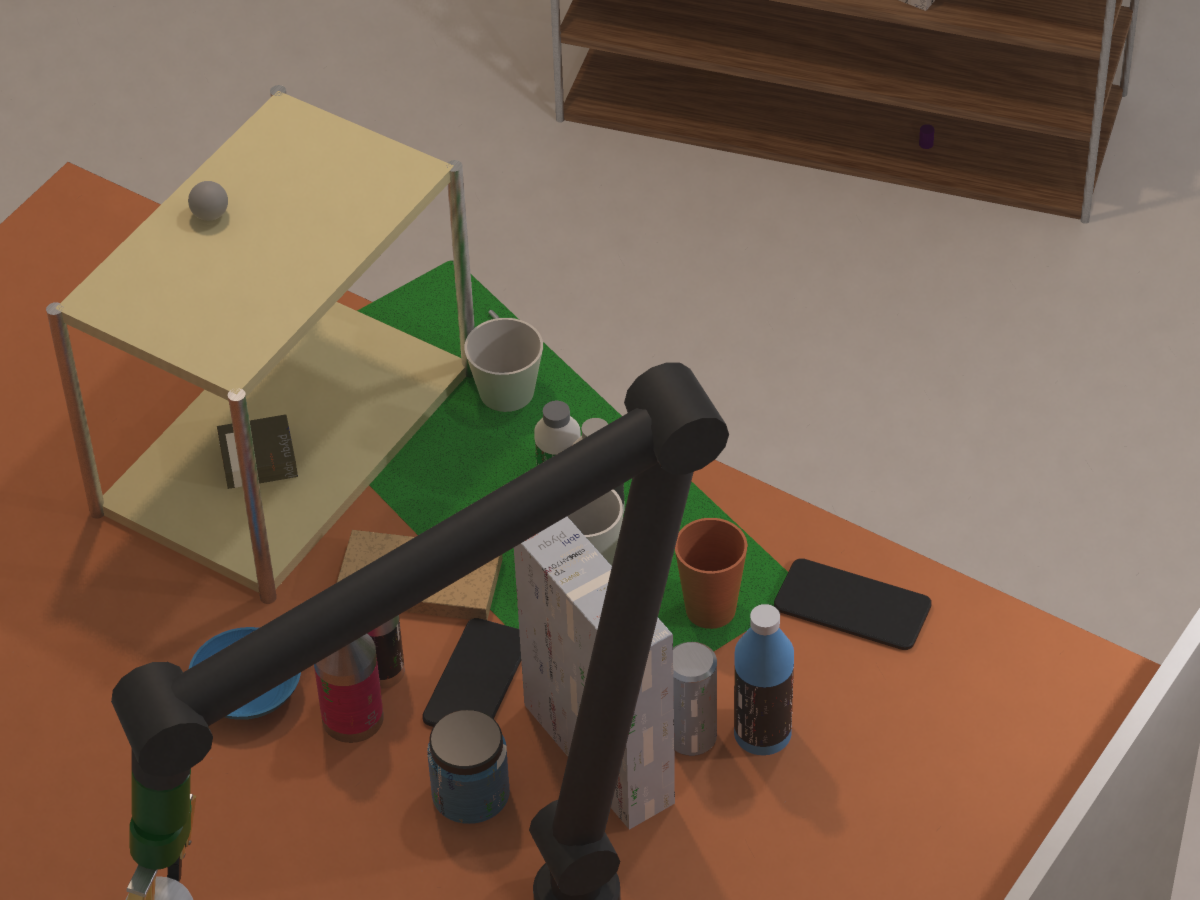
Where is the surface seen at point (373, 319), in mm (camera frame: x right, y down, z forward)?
(-267, -154, 3866)

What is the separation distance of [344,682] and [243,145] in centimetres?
63.0

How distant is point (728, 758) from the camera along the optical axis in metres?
3.447

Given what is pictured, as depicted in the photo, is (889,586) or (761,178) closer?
(889,586)

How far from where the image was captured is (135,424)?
3786 millimetres

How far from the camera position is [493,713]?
348.4 cm

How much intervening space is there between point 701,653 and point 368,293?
156.7 centimetres

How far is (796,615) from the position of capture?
356.6 cm

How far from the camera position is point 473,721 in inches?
132.41

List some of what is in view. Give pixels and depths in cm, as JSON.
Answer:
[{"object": "cup", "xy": [504, 362], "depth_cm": 381.3}]

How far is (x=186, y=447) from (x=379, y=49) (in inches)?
61.79

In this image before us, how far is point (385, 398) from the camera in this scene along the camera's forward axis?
378.0 cm

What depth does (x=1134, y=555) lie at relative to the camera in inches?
174.80

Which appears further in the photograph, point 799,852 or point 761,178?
point 761,178

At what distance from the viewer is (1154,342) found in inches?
185.20

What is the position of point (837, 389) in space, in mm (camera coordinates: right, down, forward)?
(338, -86, 4658)

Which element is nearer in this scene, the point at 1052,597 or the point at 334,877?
the point at 334,877

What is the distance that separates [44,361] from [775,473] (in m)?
1.145
